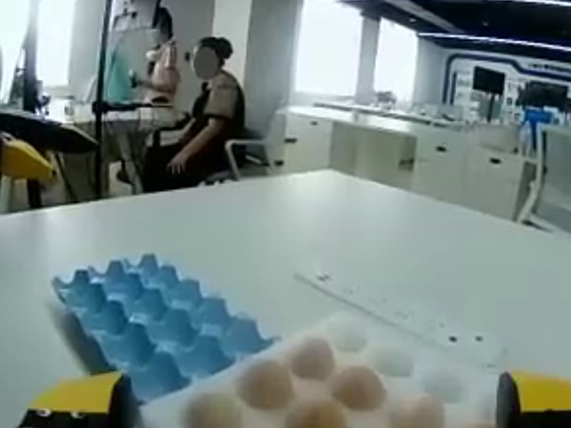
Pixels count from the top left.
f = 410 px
farther from viewpoint the eggs seen at x=317, y=423 vs the blue egg tray seen at x=153, y=311 = blue egg tray
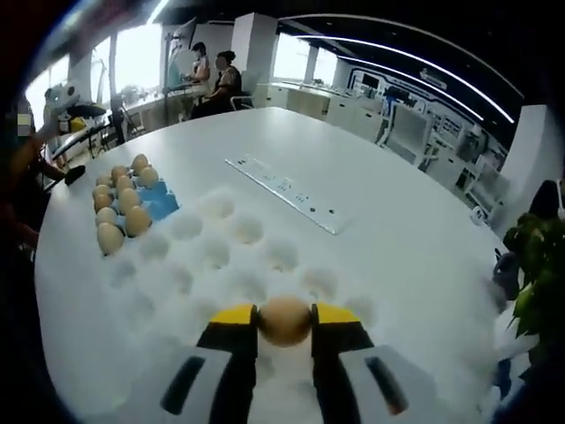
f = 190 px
farther from viewpoint pixel x=267, y=66 vs the white dimpled tray seen at x=221, y=256 = pixel x=267, y=66
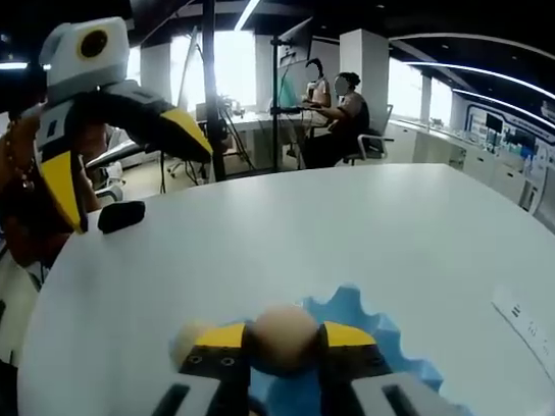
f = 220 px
farther from viewpoint pixel x=391, y=236 vs the person seen at x=339, y=116 = person seen at x=339, y=116
